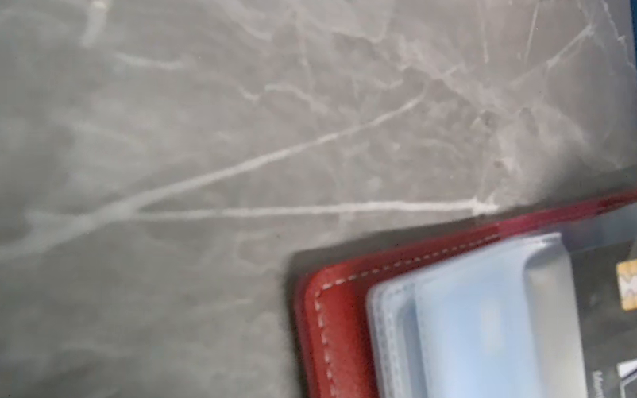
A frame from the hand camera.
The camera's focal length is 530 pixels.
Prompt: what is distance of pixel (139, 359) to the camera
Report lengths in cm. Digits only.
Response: 7.7

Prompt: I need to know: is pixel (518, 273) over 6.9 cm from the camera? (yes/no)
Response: Yes.

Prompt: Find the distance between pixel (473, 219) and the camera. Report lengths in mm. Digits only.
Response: 117

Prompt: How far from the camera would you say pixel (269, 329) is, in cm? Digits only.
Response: 8.8

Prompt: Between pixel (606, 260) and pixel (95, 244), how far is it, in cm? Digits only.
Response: 11.0

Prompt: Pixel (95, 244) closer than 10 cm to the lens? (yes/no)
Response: Yes.

